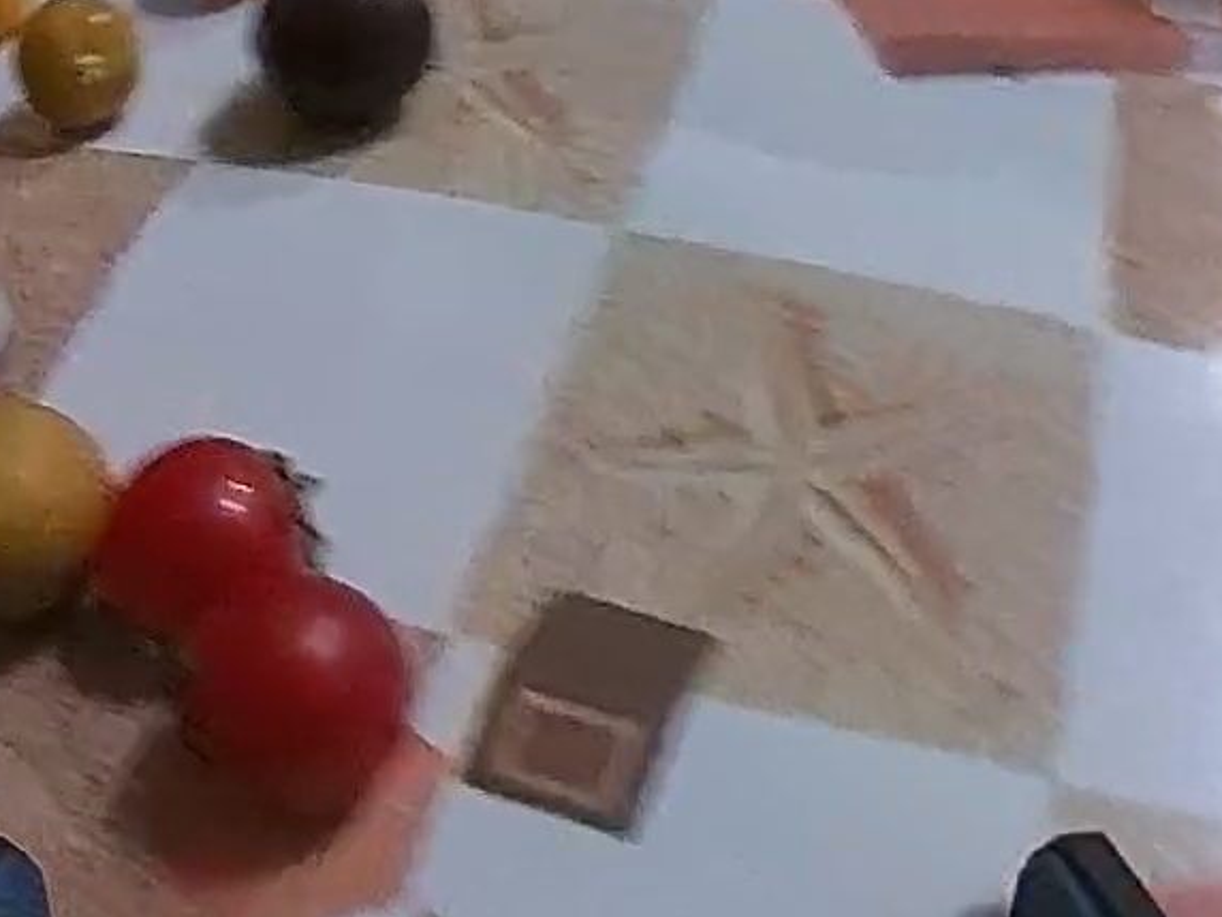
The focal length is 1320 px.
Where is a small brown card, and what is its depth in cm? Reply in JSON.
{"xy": [584, 712], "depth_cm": 13.4}
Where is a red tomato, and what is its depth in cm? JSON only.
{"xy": [300, 682], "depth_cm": 11.7}
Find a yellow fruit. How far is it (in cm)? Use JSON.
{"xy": [3, 490], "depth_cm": 13.0}
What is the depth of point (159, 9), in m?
0.212
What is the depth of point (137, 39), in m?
0.191
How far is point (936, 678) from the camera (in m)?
0.132
